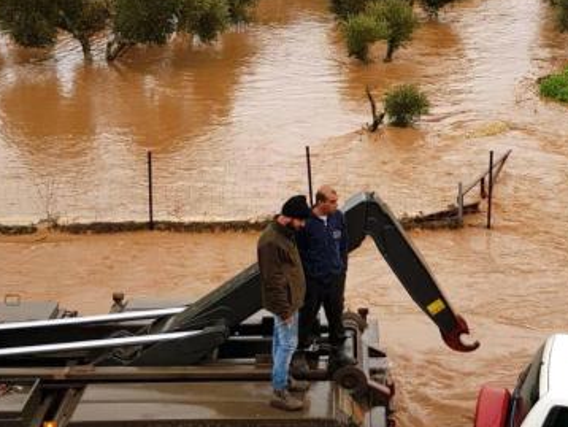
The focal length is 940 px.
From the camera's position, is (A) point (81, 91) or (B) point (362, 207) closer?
(B) point (362, 207)

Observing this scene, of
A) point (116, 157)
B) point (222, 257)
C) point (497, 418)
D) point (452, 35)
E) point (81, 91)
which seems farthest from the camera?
point (452, 35)

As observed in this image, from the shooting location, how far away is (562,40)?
3133 cm

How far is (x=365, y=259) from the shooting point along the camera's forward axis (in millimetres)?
13393

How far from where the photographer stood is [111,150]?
20.8 meters

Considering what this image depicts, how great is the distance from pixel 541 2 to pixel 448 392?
105 feet

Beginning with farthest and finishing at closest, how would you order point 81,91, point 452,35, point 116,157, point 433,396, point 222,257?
point 452,35 → point 81,91 → point 116,157 → point 222,257 → point 433,396

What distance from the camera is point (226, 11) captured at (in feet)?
97.3

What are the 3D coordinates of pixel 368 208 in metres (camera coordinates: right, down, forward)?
(0.70, -0.04, 7.76)

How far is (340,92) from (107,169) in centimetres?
814

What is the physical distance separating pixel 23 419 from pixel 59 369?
0.80 meters

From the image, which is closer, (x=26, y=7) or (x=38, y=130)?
(x=38, y=130)

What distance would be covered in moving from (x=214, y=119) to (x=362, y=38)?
6313 mm

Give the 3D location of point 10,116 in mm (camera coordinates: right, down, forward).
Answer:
(-6787, -2418, 23800)

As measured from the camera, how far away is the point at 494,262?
13.3 meters

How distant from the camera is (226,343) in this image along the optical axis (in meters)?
8.64

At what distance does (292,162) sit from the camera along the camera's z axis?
62.8 ft

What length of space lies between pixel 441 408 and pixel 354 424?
226cm

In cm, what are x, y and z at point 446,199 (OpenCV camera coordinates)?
(282, -25, 1622)

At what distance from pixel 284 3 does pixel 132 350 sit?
3222 cm

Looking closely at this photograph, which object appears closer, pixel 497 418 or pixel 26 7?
pixel 497 418

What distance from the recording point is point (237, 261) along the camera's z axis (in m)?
13.5

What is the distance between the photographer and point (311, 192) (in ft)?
53.4
